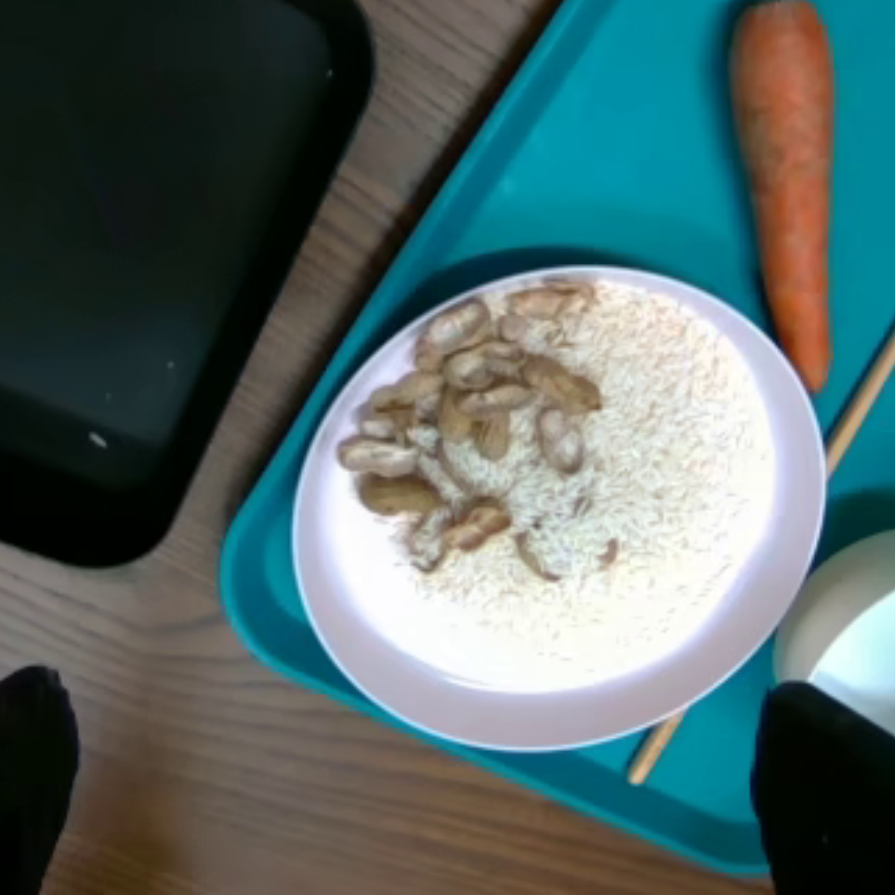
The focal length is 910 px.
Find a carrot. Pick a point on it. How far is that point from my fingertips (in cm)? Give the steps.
Where the fingertips would meet: at (409, 715), depth ≈ 9.5 cm
Carrot: at (784, 76), depth ≈ 26.2 cm
Ahead = object depth - fingertip depth = 26.2 - 9.5 = 16.7 cm
Right of the fingertips ≈ 10.7 cm
Down from the fingertips ≈ -12.6 cm
Distance = √(ahead² + right² + down²) = √(16.7² + 10.7² + (-12.6)²) = 23.5 cm
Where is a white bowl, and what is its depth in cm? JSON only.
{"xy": [394, 659], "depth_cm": 33.1}
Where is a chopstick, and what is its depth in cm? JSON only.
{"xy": [865, 397], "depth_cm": 32.3}
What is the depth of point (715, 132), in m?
0.289
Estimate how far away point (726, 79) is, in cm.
28.3
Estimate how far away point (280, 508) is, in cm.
31.7
